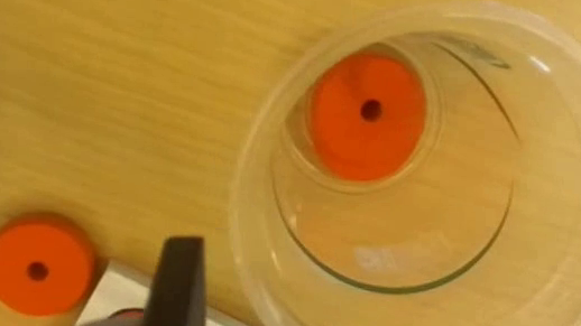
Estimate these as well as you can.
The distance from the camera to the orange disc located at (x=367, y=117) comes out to 11 inches.
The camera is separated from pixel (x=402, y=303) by 12 inches.
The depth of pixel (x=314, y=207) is 12 inches.
